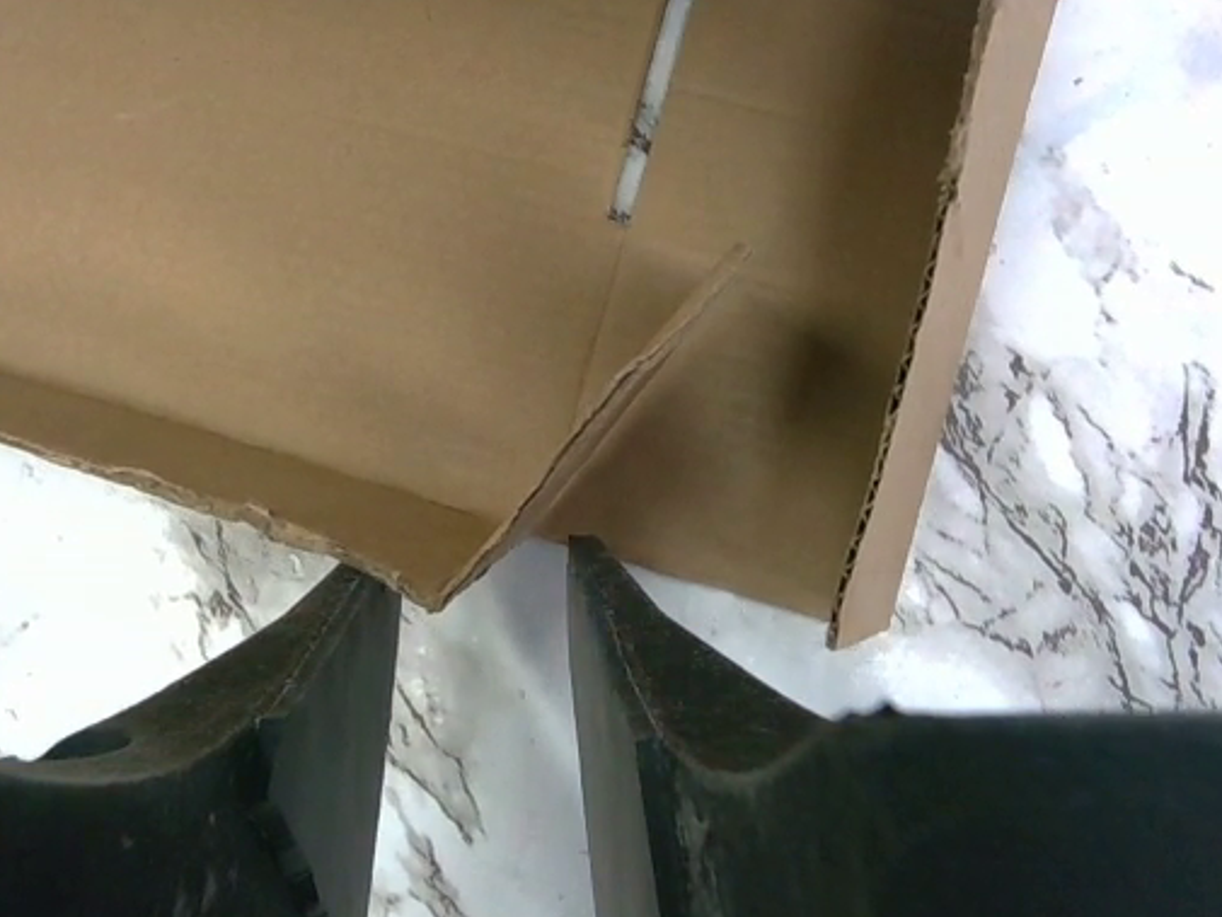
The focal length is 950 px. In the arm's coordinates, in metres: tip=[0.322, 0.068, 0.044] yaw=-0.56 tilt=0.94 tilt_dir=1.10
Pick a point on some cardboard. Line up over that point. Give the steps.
Cardboard: at (189, 168)
Spot straight below the gripper: (500, 552)
Offset right in the image ≈ -0.061 m
Offset up in the image ≈ 0.075 m
Image right, in the arm's axes = (cos(yaw), sin(yaw)) = (cos(-0.56), sin(-0.56)) = (0.847, -0.531)
Image up, in the arm's axes = (-sin(yaw), cos(yaw)) = (0.531, 0.847)
Move = offset right × image right + offset up × image up = -0.061 × (0.847, -0.531) + 0.075 × (0.531, 0.847) = (-0.012, 0.096) m
Goal = tip + move = (0.322, 0.068) + (-0.012, 0.096) = (0.310, 0.164) m
Distance to move = √((-0.012)² + 0.096²) = 0.097 m
Already lined up (within 0.02 m)? 0.097 ≥ 0.02, so no
